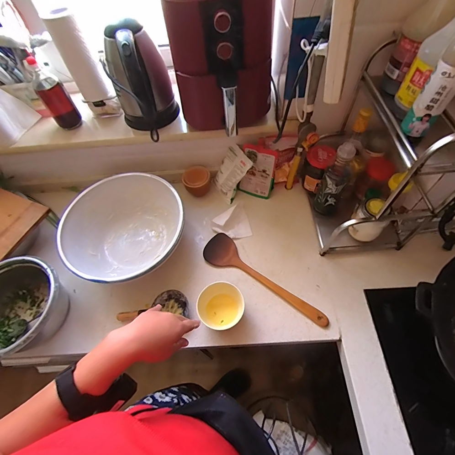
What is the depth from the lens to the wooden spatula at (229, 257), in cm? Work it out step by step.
Edge pixels: (212, 237), (325, 328)
Actual size across the view ~ 38.7 cm
Size in the image = sqrt((325 - 212)**2 + (328 - 237)**2) = 145 px
Focal length ~ 270 px
Distance = focal length * actual size / size in the image = 270 * 38.7 / 145 = 72.1 cm
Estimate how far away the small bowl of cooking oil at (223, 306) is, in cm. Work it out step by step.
Edge pixels: (220, 281), (220, 330)
Actual size across the view ~ 12.2 cm
Size in the image = 330 - 281 = 49 px
Distance = focal length * actual size / size in the image = 270 * 12.2 / 49 = 67.2 cm
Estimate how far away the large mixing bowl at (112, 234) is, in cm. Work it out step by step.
Edge pixels: (58, 226), (183, 226)
Actual size across the view ~ 35.8 cm
Size in the image = 183 - 58 = 125 px
Distance = focal length * actual size / size in the image = 270 * 35.8 / 125 = 77.3 cm
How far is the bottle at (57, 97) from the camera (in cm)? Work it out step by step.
Edge pixels: (27, 56), (76, 128)
Actual size across the view ~ 23.8 cm
Size in the image = sqrt((76 - 27)**2 + (128 - 56)**2) = 87 px
Distance = focal length * actual size / size in the image = 270 * 23.8 / 87 = 73.9 cm
